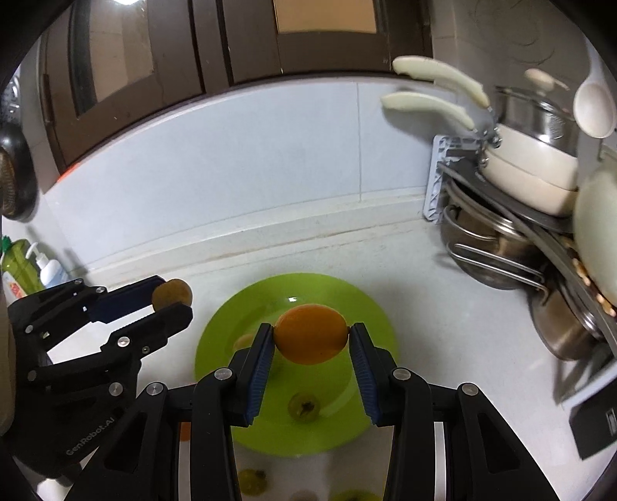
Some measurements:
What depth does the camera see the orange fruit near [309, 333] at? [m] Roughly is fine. 0.11 m
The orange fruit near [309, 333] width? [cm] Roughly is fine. 4 cm
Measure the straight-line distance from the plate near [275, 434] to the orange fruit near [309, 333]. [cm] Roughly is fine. 14 cm
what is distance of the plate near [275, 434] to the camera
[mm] 176 mm
